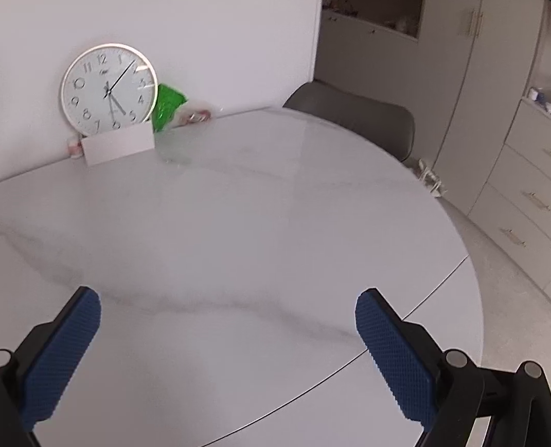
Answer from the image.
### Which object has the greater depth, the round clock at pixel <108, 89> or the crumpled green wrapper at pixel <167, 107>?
That's the crumpled green wrapper.

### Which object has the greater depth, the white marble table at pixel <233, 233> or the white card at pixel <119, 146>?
That's the white card.

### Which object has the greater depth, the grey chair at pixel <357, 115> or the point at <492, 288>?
That's the point at <492, 288>.

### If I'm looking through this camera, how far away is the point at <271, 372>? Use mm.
Estimated at 428 mm.

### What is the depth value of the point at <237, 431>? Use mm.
Close to 356 mm.

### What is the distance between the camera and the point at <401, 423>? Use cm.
The camera is 38.0 cm from the point at <401, 423>.

